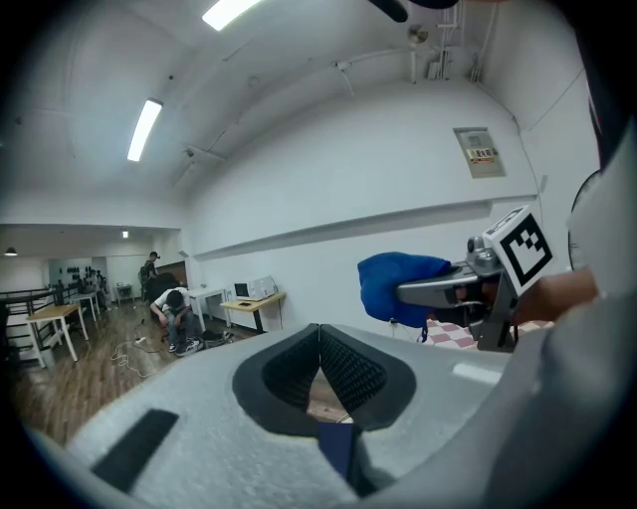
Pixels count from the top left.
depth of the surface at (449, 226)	1.14 meters.
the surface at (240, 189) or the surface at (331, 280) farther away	The surface at (240, 189).
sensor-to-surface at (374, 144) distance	1.24 meters.
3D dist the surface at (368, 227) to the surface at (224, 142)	2.45 meters.
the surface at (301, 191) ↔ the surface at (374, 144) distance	0.90 meters.
